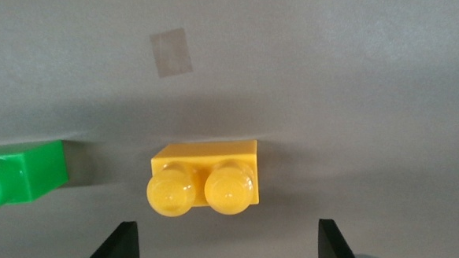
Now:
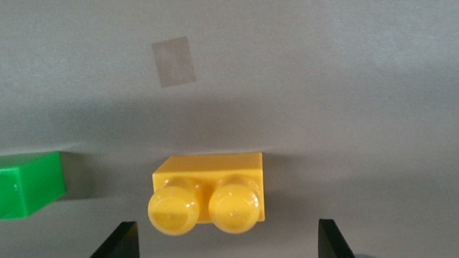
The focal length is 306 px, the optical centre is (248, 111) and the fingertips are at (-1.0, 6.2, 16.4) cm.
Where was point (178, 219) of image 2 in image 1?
[175, 201]
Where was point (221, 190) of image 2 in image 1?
[216, 173]
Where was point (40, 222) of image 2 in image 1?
[44, 207]
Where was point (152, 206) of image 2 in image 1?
[150, 189]
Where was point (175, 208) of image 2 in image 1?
[173, 190]
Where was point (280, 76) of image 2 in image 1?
[274, 66]
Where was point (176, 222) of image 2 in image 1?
[173, 203]
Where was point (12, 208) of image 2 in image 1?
[17, 192]
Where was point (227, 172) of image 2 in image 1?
[222, 157]
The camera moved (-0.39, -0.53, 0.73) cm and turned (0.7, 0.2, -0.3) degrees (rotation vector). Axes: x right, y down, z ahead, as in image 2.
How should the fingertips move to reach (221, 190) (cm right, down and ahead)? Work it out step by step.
Same point in image 1: (216, 173)
Lens distortion: small
Corrected for the turn = (216, 173) rotated by (-0.7, -0.2, 0.3) degrees = (215, 177)
Disparity in y = 177 - 190 = -13 px
Pixels from centre = 177 - 111 = 66 px
Depth = (focal length * move down - pixels from centre * move ahead) / disparity = (306 * (-0.53) - 66 * 0.73) / (-13) = (-162.18 - 48.18) / (-13) = -210.36 / (-13) = 16.2 cm
Right of the camera = (x - centre x) * depth / focal length = (221 - 248) * 16.2 / 306 = -1.4 cm
Down from the camera = (y - centre y) * depth / focal length = (190 - 111) * 16.2 / 306 = 4.2 cm
From the fingertips = (right, down, depth) - fingertips = (-1.4, 4.2, 16.2) - (-1.0, 6.2, 16.4) = (-0.4, -2.0, -0.2) cm
Between the fingers? no
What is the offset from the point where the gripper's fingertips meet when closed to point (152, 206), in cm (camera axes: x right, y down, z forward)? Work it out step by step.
Same point in image 1: (150, 189)
Lens distortion: small, but there's too little parallax to triangulate reliably
Depth ~ 15.4 cm
Right of the camera = (x - centre x) * depth / focal length = (152 - 248) * 15.4 / 306 = -4.8 cm
Down from the camera = (y - centre y) * depth / focal length = (206 - 111) * 15.4 / 306 = 4.8 cm
From the fingertips = (right, down, depth) - fingertips = (-4.8, 4.8, 15.4) - (-1.0, 6.2, 16.4) = (-3.8, -1.4, -1.0) cm
Between the fingers? maybe
